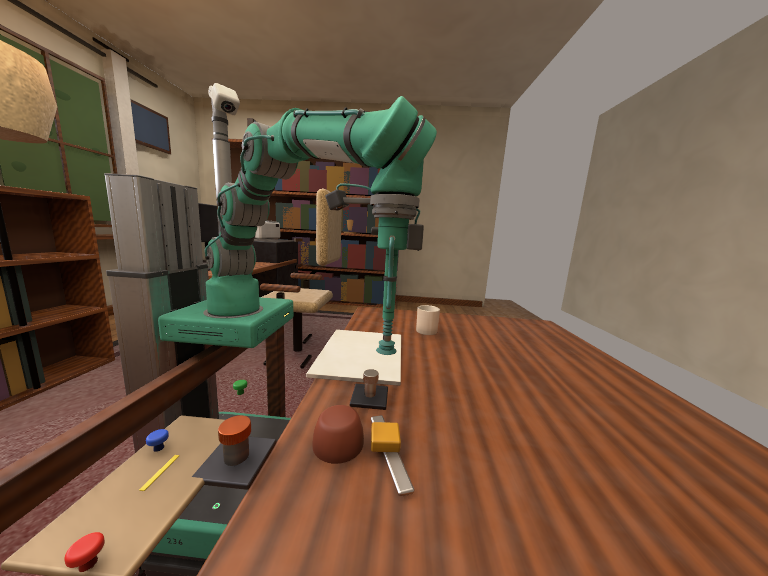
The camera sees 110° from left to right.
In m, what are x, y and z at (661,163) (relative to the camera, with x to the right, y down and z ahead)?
(3.055, -1.370, 2.973)

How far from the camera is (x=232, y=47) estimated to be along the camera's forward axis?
9.669 feet

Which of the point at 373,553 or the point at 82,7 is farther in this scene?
the point at 82,7

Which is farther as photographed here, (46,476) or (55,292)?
(55,292)

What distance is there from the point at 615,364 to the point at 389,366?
0.738 meters

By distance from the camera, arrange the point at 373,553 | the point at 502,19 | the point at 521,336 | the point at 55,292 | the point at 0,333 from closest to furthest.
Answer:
the point at 373,553
the point at 521,336
the point at 0,333
the point at 55,292
the point at 502,19

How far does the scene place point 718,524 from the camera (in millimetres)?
377

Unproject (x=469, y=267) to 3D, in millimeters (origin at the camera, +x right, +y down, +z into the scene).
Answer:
(1400, -336, 4421)

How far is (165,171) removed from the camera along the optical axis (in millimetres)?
3791

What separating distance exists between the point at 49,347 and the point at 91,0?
3.044 m

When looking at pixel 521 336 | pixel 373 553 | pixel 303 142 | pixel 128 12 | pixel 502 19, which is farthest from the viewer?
pixel 128 12

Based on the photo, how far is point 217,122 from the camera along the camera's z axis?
3.016ft

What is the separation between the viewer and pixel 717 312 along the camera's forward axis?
2.358m

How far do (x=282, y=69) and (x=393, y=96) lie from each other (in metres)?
1.463

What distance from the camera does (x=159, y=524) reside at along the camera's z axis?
1.074 feet

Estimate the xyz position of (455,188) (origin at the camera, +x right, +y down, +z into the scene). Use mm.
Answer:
(1111, -1546, 4196)

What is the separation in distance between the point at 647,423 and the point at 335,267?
378.6cm

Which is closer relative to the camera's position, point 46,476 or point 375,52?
point 46,476

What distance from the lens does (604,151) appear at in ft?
12.618

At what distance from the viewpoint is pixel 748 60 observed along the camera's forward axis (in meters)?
2.263

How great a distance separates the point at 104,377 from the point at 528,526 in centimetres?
262.8

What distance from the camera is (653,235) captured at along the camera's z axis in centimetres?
300.8

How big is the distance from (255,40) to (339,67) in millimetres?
898
